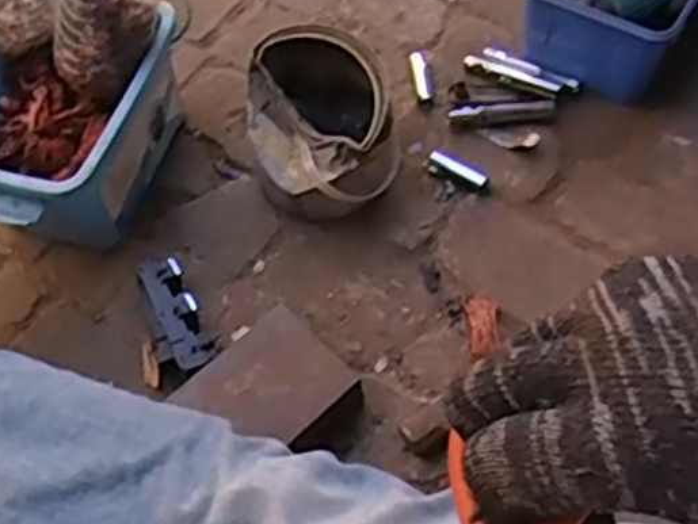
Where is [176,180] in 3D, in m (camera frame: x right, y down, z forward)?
(-0.195, -0.092, 1.020)

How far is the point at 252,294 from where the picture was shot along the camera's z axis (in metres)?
0.948

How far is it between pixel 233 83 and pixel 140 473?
556 millimetres

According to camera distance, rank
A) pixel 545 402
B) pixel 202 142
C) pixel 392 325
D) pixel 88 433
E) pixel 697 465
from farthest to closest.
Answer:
pixel 202 142 > pixel 392 325 > pixel 88 433 > pixel 545 402 > pixel 697 465

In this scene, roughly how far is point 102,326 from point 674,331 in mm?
790

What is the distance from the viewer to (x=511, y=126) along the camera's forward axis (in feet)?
3.260

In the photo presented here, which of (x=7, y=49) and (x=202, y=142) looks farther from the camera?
(x=202, y=142)

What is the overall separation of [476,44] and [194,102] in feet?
1.095

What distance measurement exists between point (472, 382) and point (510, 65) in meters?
0.820

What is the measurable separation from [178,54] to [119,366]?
0.393 metres

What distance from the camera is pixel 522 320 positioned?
0.915m

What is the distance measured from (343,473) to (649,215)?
1.697 ft

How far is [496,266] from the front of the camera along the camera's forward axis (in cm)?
93.7

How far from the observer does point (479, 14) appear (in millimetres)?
1069

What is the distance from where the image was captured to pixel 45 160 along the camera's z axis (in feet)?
2.963

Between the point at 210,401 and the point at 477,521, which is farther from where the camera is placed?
the point at 210,401

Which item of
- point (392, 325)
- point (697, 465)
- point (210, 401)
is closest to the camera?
point (697, 465)

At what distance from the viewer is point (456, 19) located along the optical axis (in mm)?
1069

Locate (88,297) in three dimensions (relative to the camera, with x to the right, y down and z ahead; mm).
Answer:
(-278, 38, 961)

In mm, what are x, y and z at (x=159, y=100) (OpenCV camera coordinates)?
(-202, -172, 965)

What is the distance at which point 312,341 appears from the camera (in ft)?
2.829

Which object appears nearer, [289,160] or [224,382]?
[224,382]

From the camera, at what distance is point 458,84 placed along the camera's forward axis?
1025 mm
